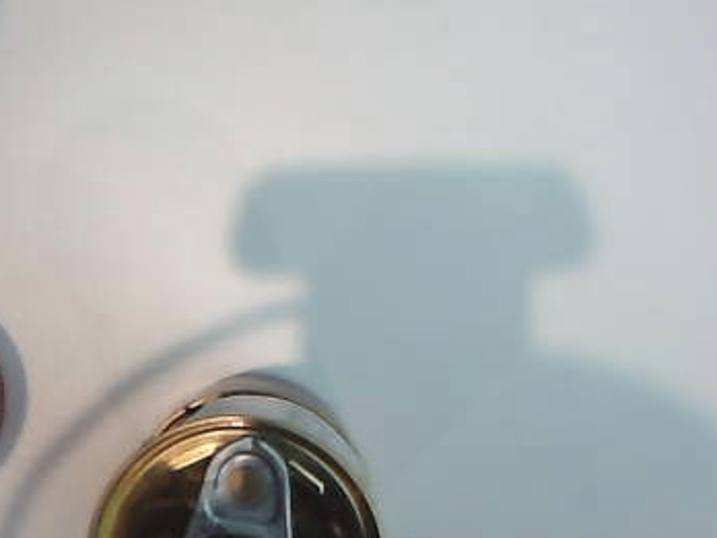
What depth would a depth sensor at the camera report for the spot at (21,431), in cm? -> About 23.2 centimetres
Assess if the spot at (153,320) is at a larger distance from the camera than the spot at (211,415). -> Yep
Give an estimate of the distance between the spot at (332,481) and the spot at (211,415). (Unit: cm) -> About 2.5 centimetres
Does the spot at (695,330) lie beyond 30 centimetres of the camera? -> Nope
